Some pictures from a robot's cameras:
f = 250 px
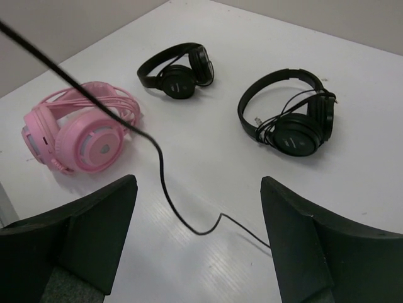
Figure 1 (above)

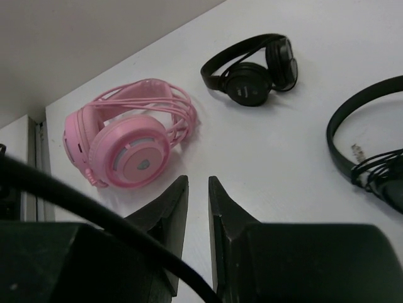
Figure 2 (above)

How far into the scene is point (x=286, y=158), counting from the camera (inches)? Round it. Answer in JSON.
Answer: {"answer_in": 12}
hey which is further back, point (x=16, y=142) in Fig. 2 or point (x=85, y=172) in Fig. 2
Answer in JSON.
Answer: {"answer": "point (x=16, y=142) in Fig. 2"}
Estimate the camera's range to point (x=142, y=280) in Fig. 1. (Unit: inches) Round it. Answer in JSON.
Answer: {"answer_in": 12}
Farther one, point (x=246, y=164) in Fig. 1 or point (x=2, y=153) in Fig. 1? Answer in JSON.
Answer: {"answer": "point (x=2, y=153) in Fig. 1"}
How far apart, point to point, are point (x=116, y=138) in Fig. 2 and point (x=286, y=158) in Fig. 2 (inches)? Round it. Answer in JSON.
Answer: {"answer_in": 8}
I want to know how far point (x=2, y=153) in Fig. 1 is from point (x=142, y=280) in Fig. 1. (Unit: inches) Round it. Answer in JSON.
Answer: {"answer_in": 16}
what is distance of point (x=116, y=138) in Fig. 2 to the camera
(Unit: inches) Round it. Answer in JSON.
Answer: {"answer_in": 11}
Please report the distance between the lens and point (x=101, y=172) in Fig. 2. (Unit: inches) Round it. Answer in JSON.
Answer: {"answer_in": 12}
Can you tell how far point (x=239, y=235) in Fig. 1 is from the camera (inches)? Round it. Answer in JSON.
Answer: {"answer_in": 13}
